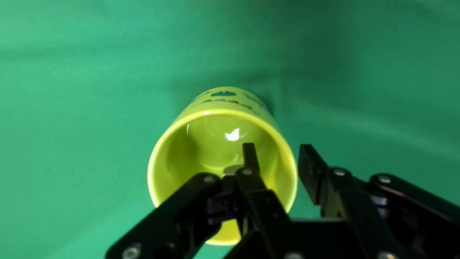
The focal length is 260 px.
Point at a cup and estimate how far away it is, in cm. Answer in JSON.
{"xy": [223, 140], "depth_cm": 23.9}
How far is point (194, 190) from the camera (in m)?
0.110
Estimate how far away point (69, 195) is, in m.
0.259
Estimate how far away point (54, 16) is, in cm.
21.2
